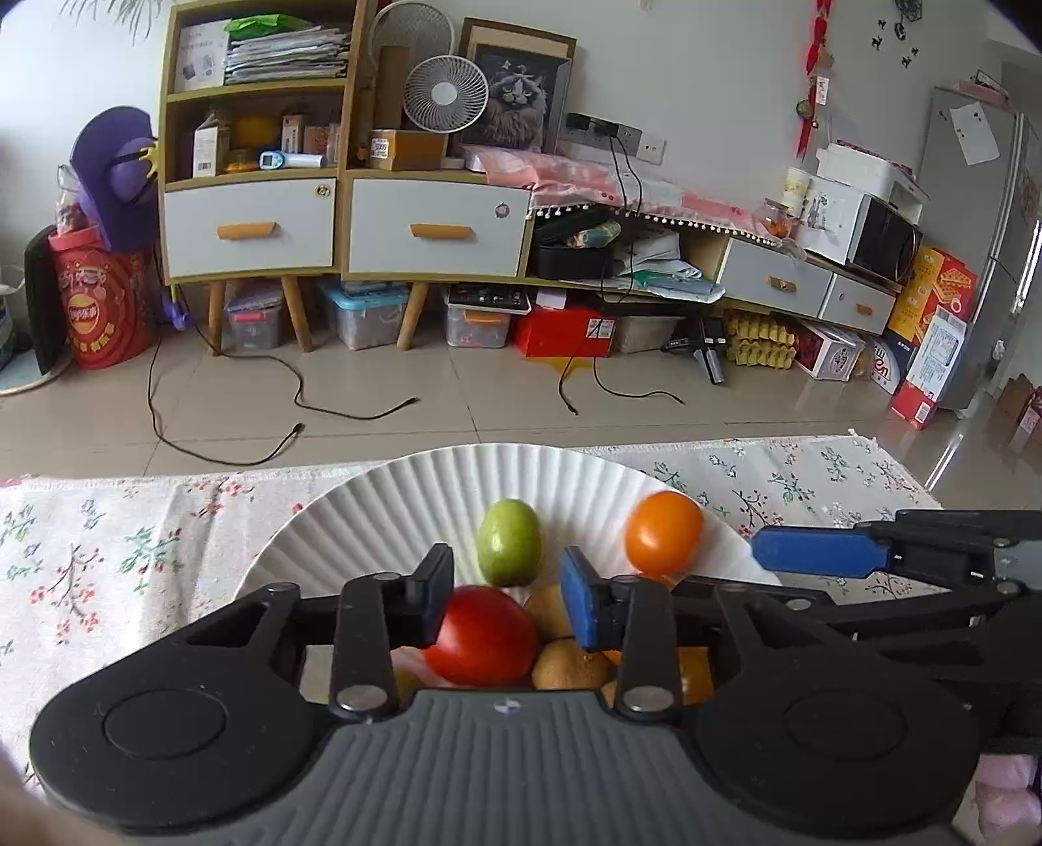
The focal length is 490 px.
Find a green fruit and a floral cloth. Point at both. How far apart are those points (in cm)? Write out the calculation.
Green fruit: pixel (508, 543), depth ~ 18.0 cm
Floral cloth: pixel (118, 552), depth ~ 18.0 cm
Gap in the image plane ~ 19.5 cm
Depth gap = 18.0 - 18.0 = 0.0 cm
Straight-line distance = sqrt(gap in the image plane**2 + depth gap**2) = sqrt(19.5**2 + 0.0**2) = 19.5 cm
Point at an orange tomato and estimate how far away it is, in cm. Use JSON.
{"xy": [663, 533], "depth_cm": 18.2}
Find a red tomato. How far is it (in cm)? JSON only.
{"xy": [486, 635], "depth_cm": 15.2}
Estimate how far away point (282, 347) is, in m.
1.018
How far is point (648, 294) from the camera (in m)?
1.085
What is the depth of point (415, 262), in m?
0.941
